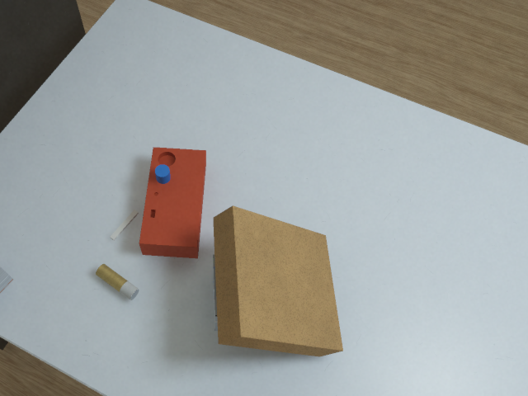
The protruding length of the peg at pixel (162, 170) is 1 in.
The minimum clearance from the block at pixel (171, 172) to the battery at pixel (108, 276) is 2 in.
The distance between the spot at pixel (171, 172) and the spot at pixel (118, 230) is 5 in.
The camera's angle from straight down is 29°.
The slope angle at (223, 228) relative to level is 53°.
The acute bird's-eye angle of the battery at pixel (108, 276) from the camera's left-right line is 33°.
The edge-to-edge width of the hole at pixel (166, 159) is 1 in.
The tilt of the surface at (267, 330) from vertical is 53°.
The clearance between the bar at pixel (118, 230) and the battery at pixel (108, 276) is 2 in.
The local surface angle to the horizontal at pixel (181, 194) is 0°.
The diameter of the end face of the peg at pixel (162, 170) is 1 in.
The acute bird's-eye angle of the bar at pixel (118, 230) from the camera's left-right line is 57°.
